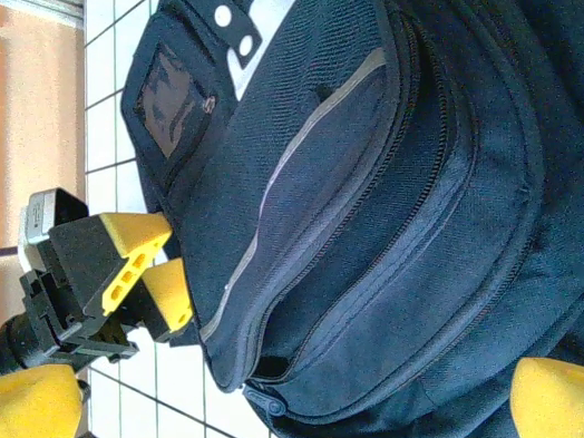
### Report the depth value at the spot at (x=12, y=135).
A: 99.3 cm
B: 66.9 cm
B

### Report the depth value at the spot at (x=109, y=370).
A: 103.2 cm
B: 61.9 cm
B

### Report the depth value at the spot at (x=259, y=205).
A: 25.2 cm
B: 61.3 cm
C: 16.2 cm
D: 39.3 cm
A

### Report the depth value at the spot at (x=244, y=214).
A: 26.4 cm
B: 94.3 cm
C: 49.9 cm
A

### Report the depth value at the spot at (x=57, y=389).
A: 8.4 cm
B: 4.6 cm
A

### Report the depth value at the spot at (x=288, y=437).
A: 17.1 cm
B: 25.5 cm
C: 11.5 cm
B

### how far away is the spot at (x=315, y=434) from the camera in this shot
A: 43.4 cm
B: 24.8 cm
B

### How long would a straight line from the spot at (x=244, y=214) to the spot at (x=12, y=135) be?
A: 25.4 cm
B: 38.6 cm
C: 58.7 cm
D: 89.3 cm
C

